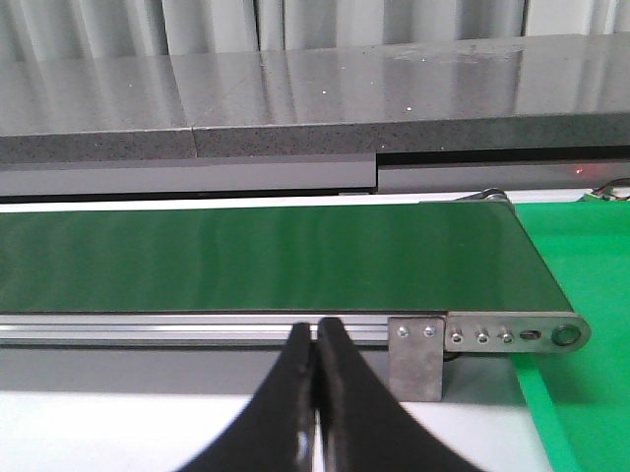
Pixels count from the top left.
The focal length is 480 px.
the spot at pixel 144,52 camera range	107.2 centimeters
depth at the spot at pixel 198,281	34.7 centimeters
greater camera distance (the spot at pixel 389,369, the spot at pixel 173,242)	the spot at pixel 173,242
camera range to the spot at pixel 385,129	56.4 centimeters
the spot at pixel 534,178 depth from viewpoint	58.9 centimeters
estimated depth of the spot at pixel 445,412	31.8 centimeters
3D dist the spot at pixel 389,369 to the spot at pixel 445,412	4.6 centimeters
